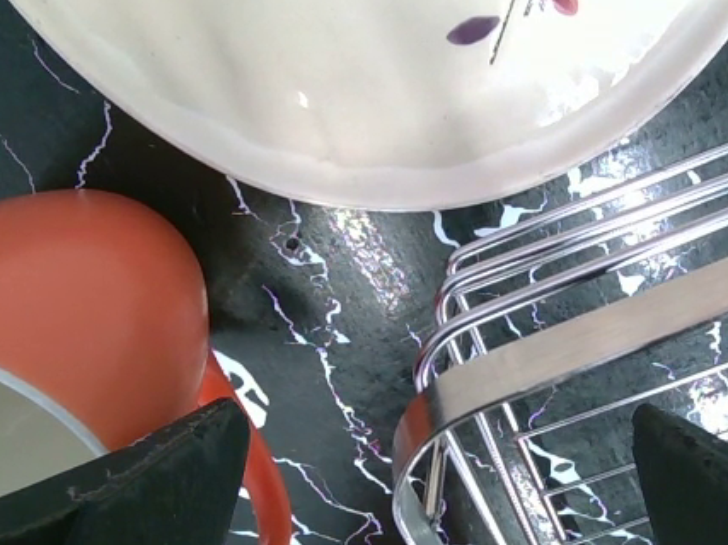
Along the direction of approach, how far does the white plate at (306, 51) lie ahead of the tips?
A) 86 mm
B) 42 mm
A
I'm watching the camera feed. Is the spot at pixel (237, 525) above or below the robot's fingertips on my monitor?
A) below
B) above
A
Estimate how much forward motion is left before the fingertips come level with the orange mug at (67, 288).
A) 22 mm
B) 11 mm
B
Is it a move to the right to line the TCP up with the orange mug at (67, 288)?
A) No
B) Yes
A
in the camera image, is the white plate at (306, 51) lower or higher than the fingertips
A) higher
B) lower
A
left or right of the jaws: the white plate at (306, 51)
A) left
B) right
A
